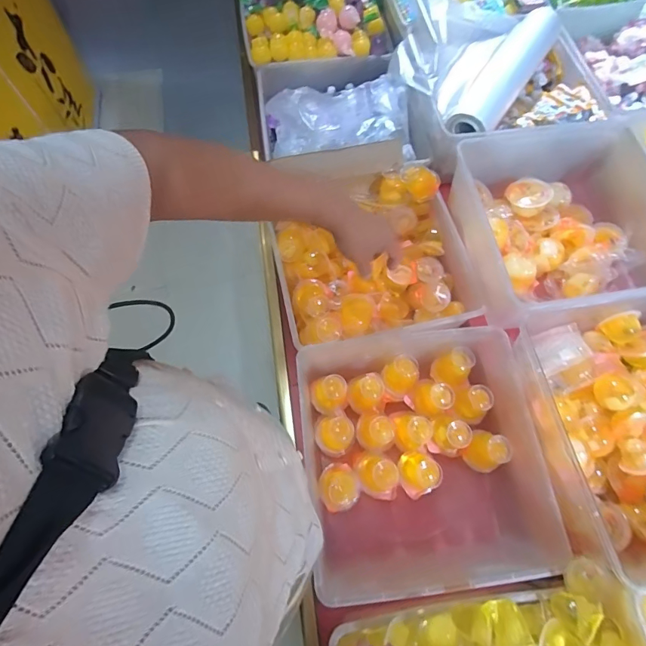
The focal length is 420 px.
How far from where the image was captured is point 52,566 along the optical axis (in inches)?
7.80

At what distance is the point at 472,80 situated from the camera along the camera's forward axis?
715 millimetres

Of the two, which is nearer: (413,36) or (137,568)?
(137,568)

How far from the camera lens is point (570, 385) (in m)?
0.566

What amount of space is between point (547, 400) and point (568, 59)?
661 mm

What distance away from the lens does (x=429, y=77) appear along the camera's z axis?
0.689 m

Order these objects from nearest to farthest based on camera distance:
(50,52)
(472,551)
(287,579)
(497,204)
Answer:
(287,579) < (472,551) < (497,204) < (50,52)

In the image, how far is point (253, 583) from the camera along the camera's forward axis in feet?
0.931

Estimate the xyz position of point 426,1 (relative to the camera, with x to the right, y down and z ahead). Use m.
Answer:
(0.194, -0.604, 0.754)

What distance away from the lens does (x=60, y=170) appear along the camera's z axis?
0.259 meters

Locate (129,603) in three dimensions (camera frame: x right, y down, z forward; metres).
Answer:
(-0.098, 0.142, 0.224)

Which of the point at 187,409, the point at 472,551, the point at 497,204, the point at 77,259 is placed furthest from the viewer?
the point at 497,204

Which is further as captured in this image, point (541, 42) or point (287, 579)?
point (541, 42)

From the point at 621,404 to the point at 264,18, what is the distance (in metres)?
0.940

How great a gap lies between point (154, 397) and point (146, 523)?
3.09 inches

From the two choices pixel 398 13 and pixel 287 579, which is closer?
pixel 287 579

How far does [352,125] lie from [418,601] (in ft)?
2.470

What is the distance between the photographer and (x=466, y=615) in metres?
0.470

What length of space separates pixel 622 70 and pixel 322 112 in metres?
0.607

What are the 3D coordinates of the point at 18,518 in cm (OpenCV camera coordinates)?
(-13.4, 8.5, 19.0)

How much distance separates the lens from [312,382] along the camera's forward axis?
0.659 m

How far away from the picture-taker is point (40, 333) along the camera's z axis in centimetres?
21.6

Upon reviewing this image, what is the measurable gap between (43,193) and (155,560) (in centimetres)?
21.4
